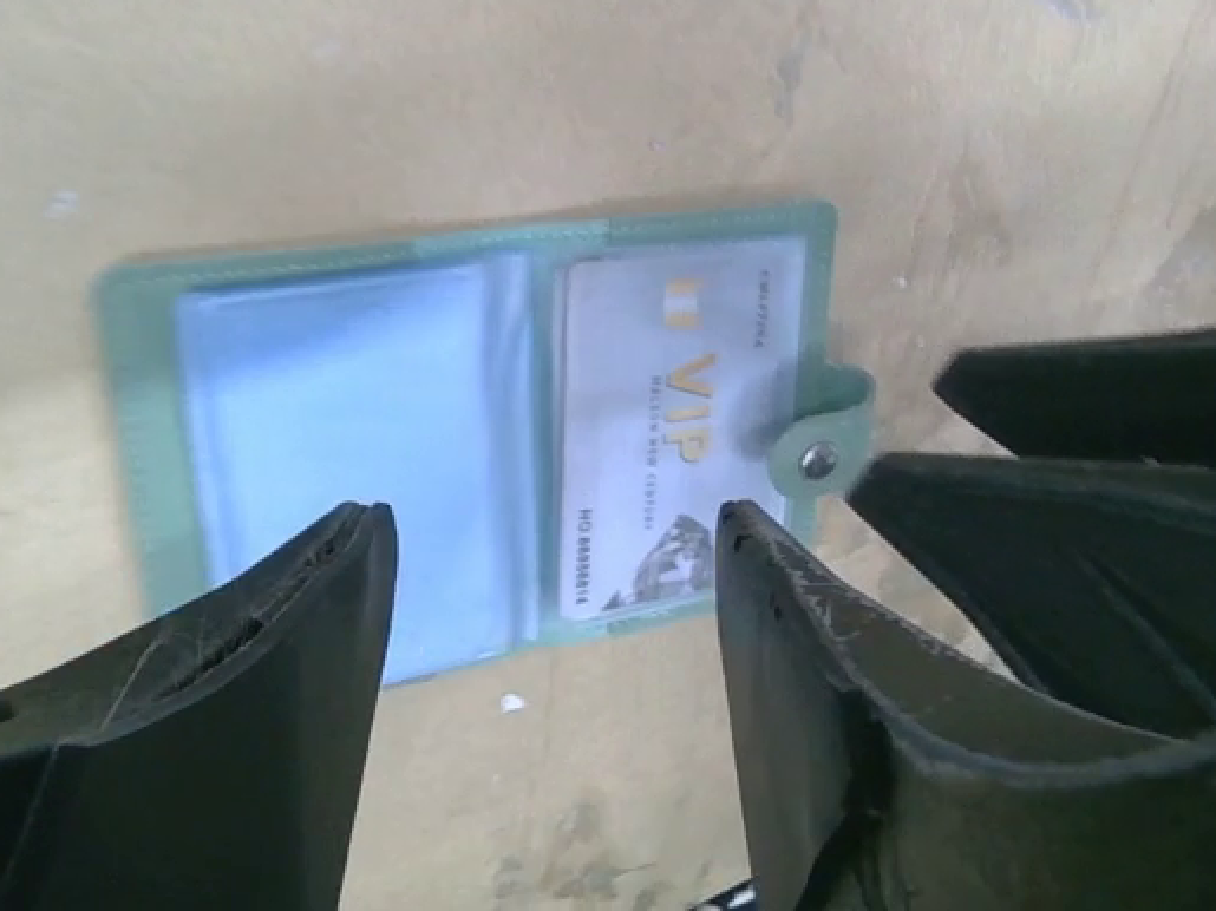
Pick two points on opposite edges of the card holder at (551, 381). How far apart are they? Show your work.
Real span ≈ 16.9 cm
Opposite edges: (126, 485), (869, 413)
Span in the image = sqrt((869 - 126)^2 + (485 - 413)^2) = 746 px
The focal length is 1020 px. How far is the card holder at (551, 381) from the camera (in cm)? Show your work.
Distance from the camera = focal length * real span / span in the image = 1020 * 16.9 / 746 = 23.1 cm
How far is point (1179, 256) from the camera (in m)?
0.297
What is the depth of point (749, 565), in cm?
12.2
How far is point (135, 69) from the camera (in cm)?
17.7
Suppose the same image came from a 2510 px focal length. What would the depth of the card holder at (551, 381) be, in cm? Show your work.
Distance from the camera = focal length * real span / span in the image = 2510 * 16.9 / 746 = 56.9 cm
